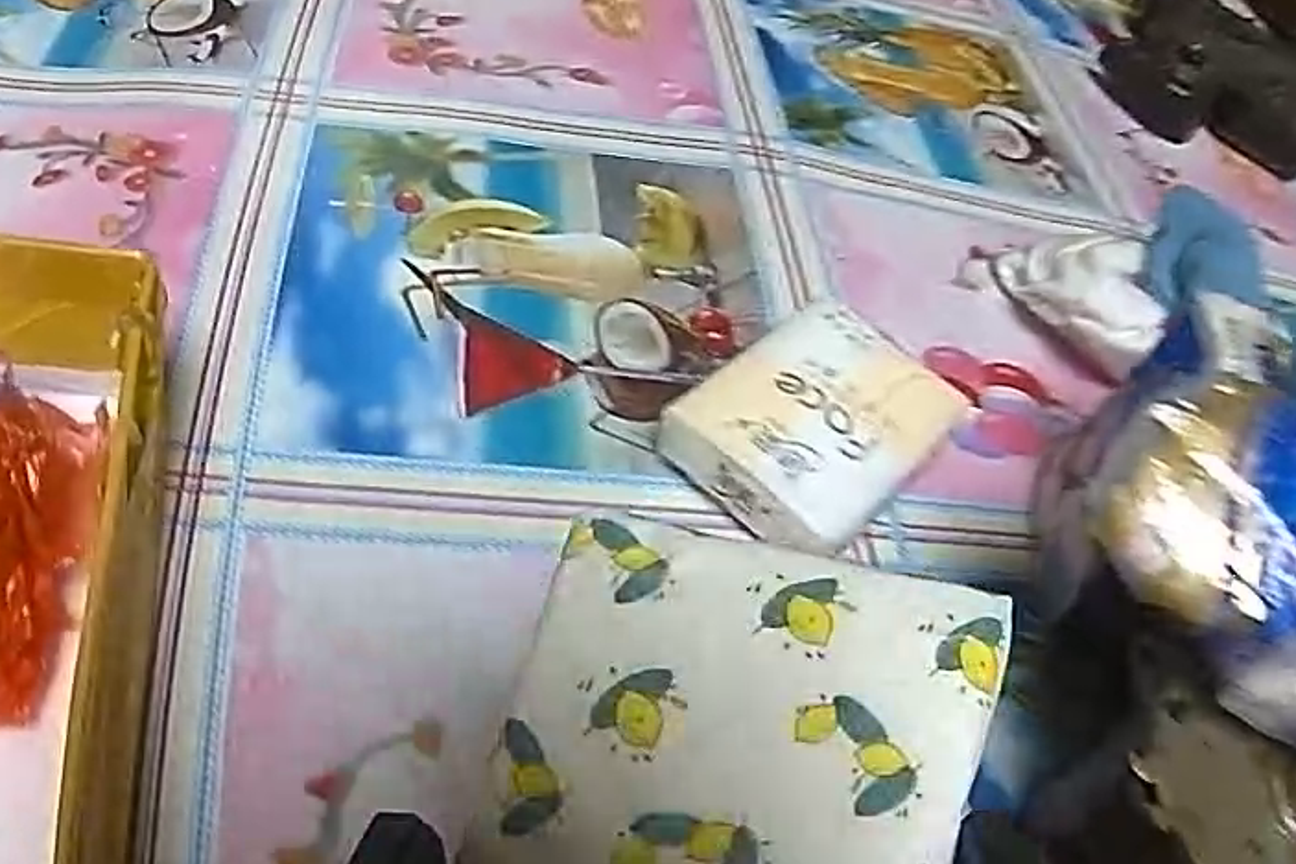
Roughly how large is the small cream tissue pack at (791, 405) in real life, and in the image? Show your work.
Actual span ≈ 4.8 cm
Endpoints: (738, 354), (890, 502)
Span in the image = √((890 − 738)² + (502 − 354)²) = 212 px
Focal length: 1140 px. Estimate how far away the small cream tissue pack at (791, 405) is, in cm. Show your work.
Depth = focal length × actual span / span in the image = 1140 × 4.8 / 212 = 25.8 cm
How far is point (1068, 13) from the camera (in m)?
0.515
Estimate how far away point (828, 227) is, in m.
0.333
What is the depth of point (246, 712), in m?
0.197
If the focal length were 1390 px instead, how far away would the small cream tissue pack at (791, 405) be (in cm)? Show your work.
Depth = focal length × actual span / span in the image = 1390 × 4.8 / 212 = 31.5 cm
